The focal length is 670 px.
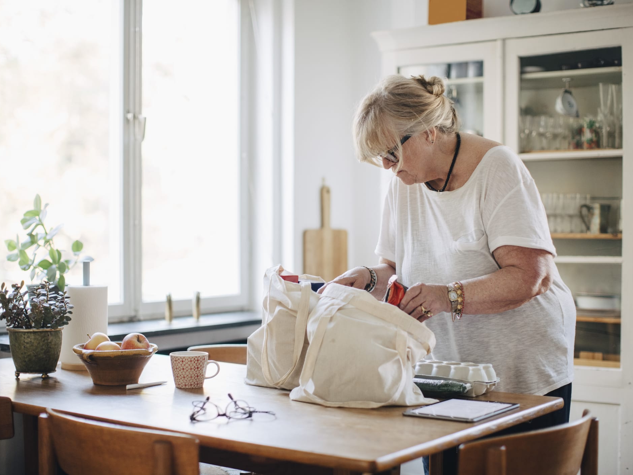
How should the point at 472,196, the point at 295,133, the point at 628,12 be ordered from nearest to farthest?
the point at 472,196 → the point at 628,12 → the point at 295,133

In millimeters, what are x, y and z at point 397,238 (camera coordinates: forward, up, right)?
(1814, -2, 220)

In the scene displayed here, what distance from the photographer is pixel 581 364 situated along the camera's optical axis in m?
2.71

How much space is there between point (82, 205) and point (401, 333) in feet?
5.72

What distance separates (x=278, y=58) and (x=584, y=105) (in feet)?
4.63

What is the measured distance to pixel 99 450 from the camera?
1.08 meters

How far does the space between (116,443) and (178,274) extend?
1942mm

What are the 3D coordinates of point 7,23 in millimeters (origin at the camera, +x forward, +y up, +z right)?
(2323, 739, -1067)

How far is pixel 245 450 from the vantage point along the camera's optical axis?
3.33 feet

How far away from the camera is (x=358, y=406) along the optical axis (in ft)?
4.04

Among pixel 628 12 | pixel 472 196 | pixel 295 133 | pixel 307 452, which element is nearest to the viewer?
pixel 307 452

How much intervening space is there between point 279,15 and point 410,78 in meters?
1.80

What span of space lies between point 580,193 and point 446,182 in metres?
1.37

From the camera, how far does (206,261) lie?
3.10 meters

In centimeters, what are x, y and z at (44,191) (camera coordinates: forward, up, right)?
(245, 17, -99)

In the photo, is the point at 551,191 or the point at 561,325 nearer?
the point at 561,325

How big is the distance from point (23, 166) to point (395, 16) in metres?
1.92

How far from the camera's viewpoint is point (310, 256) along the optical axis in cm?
322

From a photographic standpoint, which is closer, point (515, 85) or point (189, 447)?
point (189, 447)

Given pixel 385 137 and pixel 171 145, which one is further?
pixel 171 145

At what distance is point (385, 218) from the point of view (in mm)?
1889

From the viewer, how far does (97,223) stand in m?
2.64

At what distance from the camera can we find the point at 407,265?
1.76m
